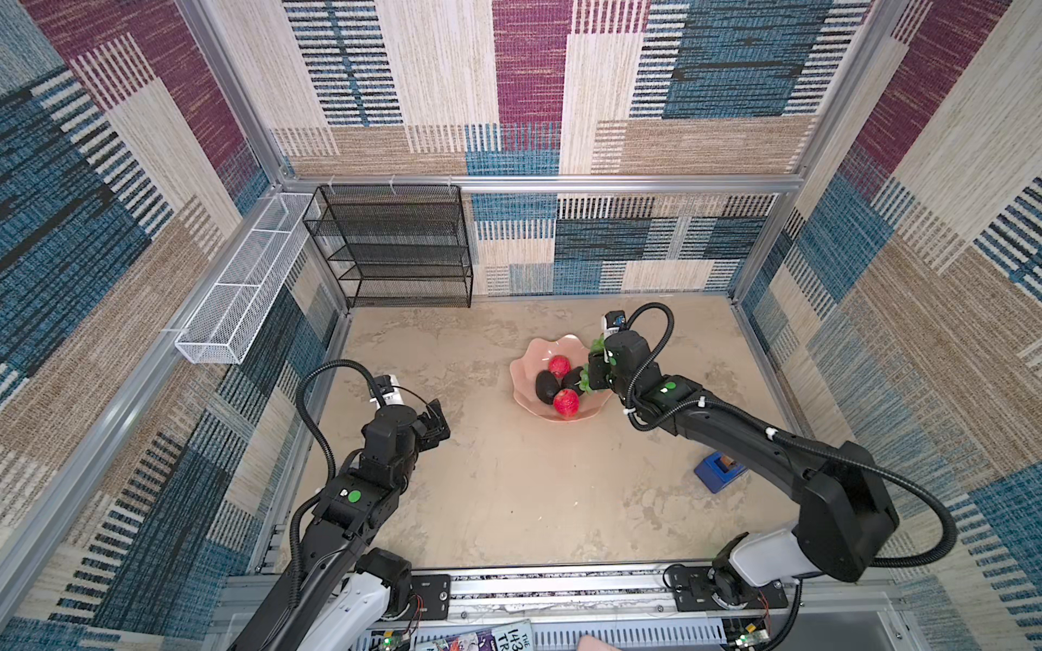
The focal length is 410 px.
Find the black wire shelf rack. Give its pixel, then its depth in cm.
(383, 250), 114.1 cm
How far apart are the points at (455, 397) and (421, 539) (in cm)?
33.0
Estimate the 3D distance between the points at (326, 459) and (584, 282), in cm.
87.1
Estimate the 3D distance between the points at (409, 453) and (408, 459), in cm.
3.4
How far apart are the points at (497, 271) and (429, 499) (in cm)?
64.4
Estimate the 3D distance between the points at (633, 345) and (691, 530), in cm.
45.3
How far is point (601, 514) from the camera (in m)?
0.846
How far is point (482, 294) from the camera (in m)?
1.264
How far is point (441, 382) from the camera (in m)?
1.050
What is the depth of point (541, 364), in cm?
104.4
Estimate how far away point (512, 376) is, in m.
0.991
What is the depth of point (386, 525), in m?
0.832
